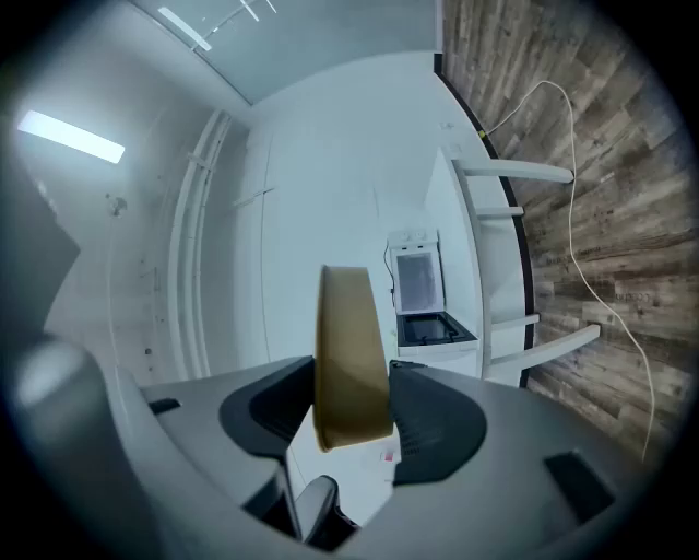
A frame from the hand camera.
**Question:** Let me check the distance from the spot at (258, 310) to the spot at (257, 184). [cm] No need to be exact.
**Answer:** 144

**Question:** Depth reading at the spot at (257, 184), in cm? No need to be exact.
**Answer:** 164

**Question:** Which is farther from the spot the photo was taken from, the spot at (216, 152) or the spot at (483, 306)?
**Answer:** spot at (216, 152)

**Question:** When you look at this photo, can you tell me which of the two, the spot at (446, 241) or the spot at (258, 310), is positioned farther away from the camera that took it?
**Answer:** spot at (258, 310)

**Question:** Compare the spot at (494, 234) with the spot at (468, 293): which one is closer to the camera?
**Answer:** spot at (468, 293)

